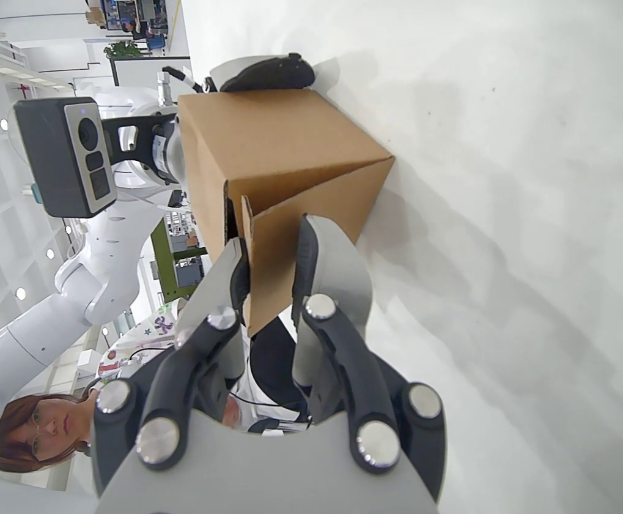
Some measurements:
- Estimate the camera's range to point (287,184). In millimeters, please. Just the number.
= 110
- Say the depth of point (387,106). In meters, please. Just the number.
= 0.125
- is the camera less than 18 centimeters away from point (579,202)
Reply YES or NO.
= YES.
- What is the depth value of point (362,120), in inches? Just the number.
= 5.6
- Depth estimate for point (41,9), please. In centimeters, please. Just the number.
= 354.0
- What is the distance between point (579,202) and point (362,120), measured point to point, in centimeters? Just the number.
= 9.8
